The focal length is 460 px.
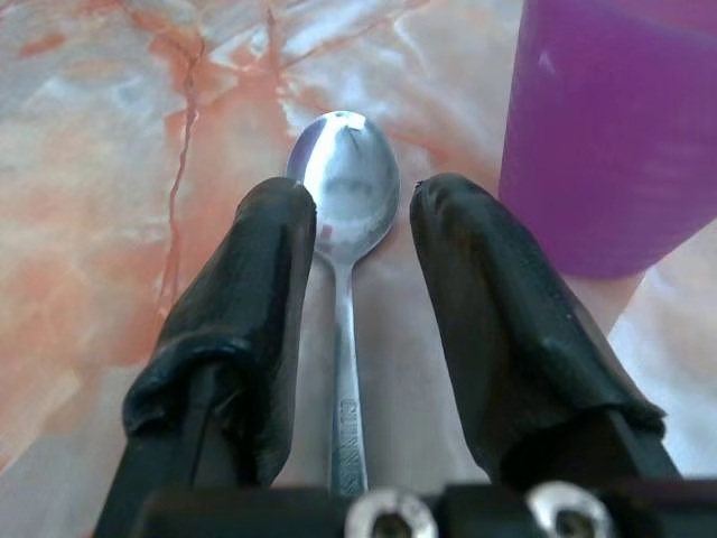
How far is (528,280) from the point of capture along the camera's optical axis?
0.064 metres

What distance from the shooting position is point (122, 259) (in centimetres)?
15.5

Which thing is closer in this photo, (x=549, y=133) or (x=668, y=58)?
(x=668, y=58)

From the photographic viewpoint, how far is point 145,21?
25.9 centimetres

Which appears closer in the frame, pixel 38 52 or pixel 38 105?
pixel 38 105

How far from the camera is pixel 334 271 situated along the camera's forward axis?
14.2 centimetres

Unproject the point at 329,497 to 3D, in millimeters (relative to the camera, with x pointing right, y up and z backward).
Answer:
(-3, -32, -61)

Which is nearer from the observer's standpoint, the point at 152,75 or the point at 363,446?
the point at 363,446

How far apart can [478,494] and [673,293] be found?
0.365 ft

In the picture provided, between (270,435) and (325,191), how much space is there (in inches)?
3.68

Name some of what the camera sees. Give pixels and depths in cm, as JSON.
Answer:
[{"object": "cup", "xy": [615, 135], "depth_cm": 9.2}, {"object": "spoon", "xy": [346, 184], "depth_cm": 14.9}]

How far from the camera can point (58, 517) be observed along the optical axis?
0.356ft

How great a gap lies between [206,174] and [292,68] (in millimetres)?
79

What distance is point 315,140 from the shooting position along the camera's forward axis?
0.510ft

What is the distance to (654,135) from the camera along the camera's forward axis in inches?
3.45

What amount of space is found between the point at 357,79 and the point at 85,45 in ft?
0.513

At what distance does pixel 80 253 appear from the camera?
0.158m

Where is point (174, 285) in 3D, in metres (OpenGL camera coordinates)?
(-0.059, -0.008, -0.147)
